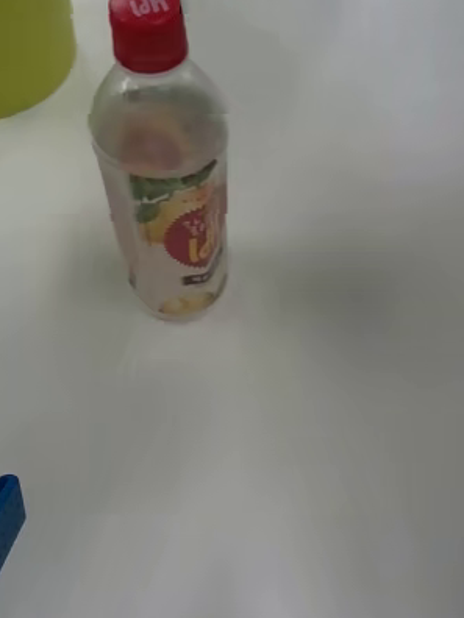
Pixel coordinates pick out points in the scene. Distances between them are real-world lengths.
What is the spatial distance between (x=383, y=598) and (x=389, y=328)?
16.8 centimetres

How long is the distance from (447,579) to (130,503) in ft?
0.598

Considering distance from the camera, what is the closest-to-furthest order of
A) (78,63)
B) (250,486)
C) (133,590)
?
(133,590) < (250,486) < (78,63)

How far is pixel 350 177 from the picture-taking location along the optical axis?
0.476 meters

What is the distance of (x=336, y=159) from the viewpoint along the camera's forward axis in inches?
19.07

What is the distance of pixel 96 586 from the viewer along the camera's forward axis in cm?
33.0

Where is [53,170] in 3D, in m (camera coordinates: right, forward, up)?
(-0.137, 0.478, 0.106)

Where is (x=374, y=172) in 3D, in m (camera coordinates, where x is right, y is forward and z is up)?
(0.111, 0.478, 0.107)

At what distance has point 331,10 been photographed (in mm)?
580

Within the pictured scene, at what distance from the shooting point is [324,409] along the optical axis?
0.380 m

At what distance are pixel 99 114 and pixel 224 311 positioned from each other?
17.0cm

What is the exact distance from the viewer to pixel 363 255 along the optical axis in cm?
43.9

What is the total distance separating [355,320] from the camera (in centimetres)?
41.2

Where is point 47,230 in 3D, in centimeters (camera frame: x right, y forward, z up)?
(-13.3, 45.0, 5.7)

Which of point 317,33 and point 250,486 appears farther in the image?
point 317,33

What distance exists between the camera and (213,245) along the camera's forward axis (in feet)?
1.170

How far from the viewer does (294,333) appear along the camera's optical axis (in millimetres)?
407

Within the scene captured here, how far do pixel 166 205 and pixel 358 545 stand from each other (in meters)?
0.214

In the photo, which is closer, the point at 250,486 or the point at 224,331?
the point at 250,486

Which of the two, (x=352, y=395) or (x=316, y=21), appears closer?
(x=352, y=395)

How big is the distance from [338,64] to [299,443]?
0.348 meters

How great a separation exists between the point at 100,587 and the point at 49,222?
255 millimetres

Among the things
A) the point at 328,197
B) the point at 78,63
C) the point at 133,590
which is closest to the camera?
the point at 133,590
